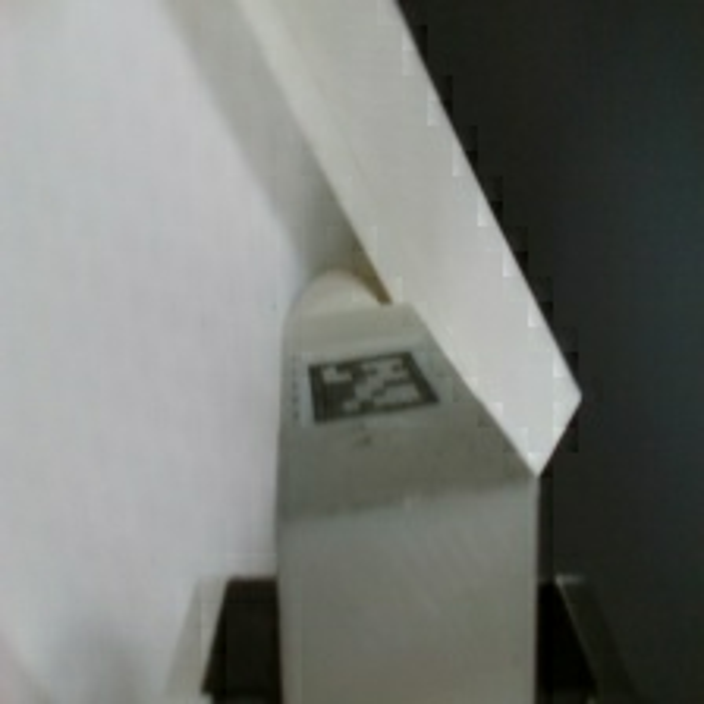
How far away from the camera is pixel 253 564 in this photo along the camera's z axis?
0.16 m

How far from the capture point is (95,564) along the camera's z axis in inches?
5.99

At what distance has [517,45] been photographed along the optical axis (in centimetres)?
15.1

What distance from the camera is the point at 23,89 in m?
0.14

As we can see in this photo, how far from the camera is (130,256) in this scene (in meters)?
0.14

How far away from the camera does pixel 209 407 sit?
0.15 m

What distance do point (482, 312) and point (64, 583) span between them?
0.13 meters

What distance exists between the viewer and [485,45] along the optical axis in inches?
5.91

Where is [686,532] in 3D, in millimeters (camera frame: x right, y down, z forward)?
(117, 37, 177)

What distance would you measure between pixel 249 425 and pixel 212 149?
0.156ft

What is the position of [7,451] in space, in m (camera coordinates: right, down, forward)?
(-0.102, 0.017, 0.146)

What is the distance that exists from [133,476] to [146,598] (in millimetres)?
23

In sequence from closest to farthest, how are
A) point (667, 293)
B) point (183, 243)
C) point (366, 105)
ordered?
point (366, 105), point (183, 243), point (667, 293)

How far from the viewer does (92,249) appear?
0.467 feet

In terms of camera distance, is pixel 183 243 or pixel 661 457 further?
pixel 661 457

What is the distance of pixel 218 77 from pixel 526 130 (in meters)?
0.09

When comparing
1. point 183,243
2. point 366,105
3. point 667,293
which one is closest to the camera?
point 366,105

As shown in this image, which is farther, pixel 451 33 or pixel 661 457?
pixel 661 457

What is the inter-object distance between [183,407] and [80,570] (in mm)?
43

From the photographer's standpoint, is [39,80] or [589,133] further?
[589,133]

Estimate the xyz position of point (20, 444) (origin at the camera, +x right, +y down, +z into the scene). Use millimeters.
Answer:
(-99, 16, 146)

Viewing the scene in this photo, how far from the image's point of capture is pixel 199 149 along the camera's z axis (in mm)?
142
